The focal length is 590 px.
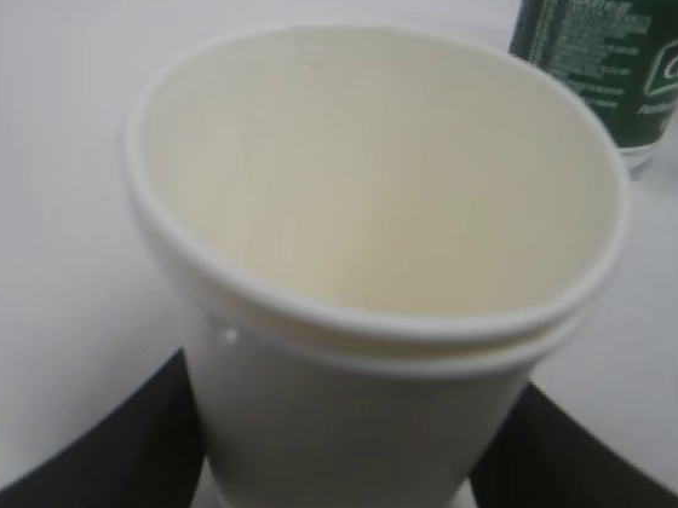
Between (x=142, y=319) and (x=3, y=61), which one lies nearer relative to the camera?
(x=142, y=319)

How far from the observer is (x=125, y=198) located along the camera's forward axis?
0.184 meters

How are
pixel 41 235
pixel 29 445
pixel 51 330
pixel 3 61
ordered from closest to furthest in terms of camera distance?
1. pixel 29 445
2. pixel 51 330
3. pixel 41 235
4. pixel 3 61

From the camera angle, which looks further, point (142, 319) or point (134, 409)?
point (142, 319)

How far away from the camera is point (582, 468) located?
81 millimetres

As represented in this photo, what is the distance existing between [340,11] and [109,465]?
1.026ft

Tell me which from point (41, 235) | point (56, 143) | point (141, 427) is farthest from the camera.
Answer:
point (56, 143)

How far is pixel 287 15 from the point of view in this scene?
0.329 metres

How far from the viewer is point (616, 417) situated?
5.37 inches

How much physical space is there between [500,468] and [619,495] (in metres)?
0.028

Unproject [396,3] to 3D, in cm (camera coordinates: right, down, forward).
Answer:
(3.5, -15.5, 36.1)

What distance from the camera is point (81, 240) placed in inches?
6.62

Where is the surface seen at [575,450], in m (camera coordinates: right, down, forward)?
(0.033, 0.027, 0.086)

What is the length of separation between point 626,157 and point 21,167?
0.623ft

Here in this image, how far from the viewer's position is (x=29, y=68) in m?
0.248

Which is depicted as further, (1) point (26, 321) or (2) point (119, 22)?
(2) point (119, 22)

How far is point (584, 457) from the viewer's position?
8.4cm

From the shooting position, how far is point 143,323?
5.77 inches

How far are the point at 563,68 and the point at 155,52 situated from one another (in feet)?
0.615

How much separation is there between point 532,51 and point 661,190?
8.4 centimetres

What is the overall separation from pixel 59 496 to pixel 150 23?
0.913ft

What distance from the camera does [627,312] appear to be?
16.3 cm

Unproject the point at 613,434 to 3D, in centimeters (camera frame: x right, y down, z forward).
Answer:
(5.9, 3.9, 13.3)
